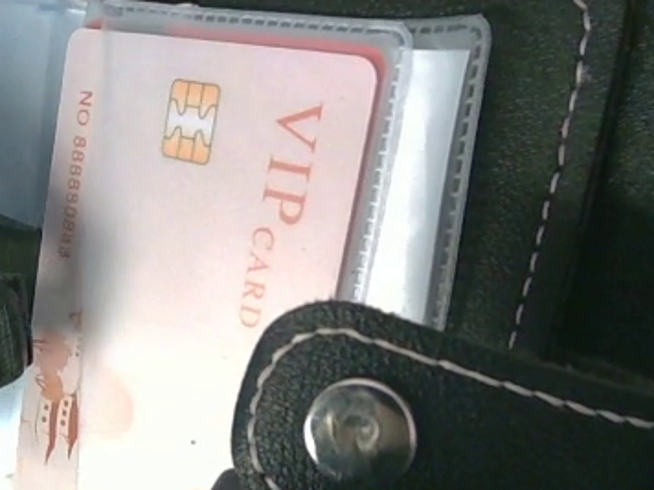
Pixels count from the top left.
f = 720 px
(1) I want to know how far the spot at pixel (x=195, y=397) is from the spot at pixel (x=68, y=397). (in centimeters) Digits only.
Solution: 2.6
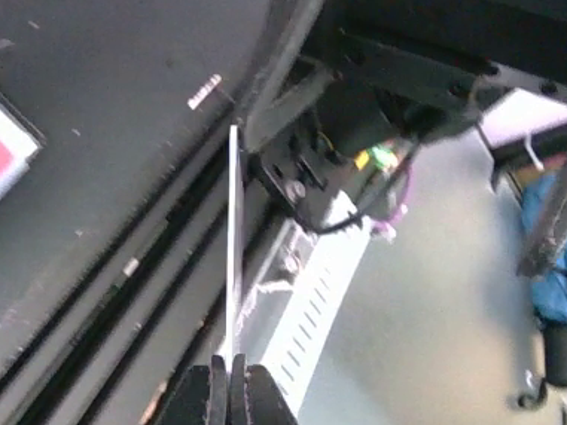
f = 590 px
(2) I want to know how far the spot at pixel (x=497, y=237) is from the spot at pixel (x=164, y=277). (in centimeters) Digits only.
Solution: 50.1
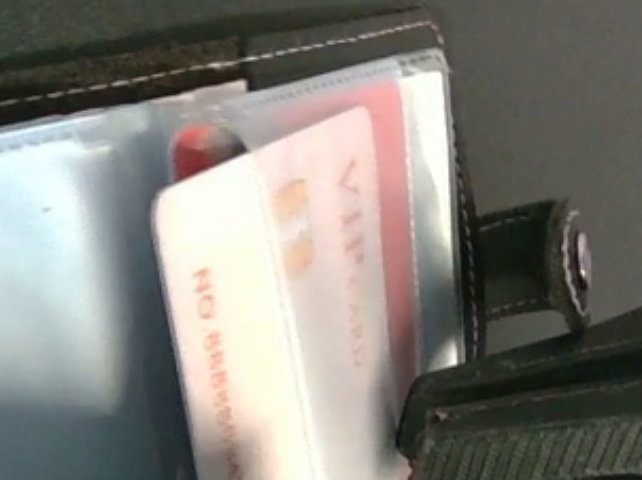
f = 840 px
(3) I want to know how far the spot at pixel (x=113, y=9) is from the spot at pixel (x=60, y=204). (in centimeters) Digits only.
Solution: 2.8
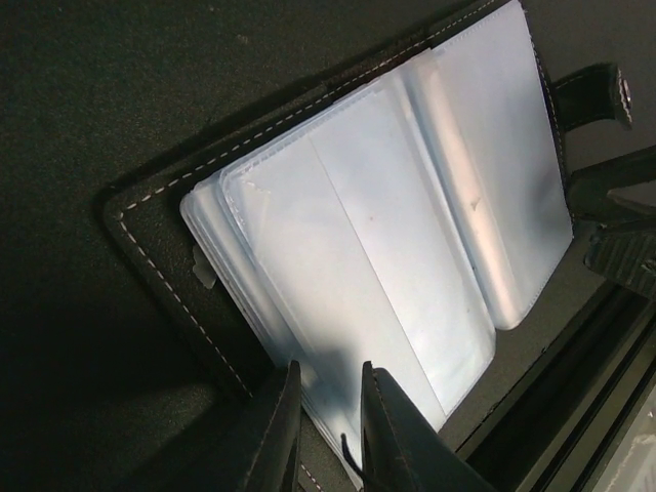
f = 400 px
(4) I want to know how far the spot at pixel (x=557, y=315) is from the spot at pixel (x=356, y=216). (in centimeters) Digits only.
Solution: 13.1
